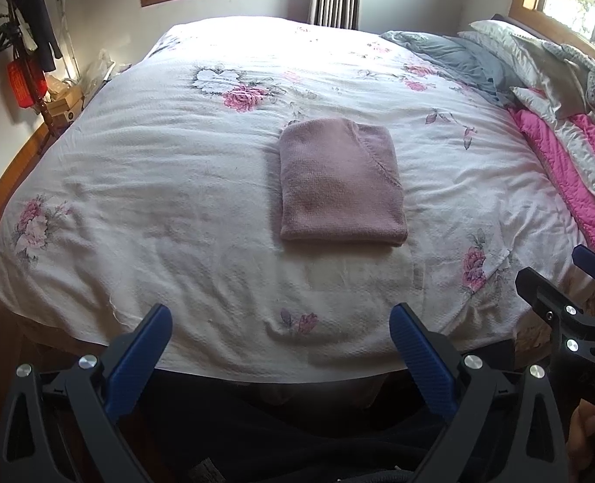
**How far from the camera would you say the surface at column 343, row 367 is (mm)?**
Roughly 392 mm.

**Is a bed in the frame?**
yes

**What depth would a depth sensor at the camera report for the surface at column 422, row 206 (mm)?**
Roughly 471 mm.

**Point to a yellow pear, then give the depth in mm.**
I can't see the yellow pear here.

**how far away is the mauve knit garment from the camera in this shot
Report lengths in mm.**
I'd say 430 mm.

